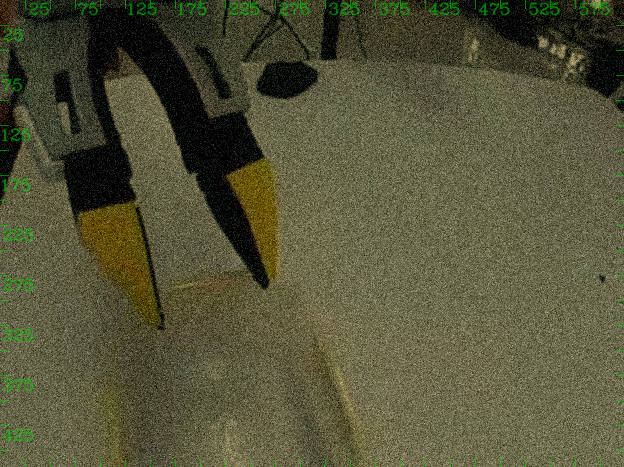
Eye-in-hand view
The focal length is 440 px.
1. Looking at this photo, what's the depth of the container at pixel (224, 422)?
approx. 248 millimeters
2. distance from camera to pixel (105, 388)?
approx. 250 millimeters
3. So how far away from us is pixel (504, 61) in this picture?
approx. 3285 millimeters
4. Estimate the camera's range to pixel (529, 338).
approx. 328 millimeters
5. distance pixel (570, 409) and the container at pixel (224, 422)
approx. 263 millimeters
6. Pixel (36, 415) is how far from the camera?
approx. 224 millimeters
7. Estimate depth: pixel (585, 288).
approx. 381 millimeters
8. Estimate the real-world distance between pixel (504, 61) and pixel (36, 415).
approx. 3905 millimeters
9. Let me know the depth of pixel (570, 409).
approx. 282 millimeters
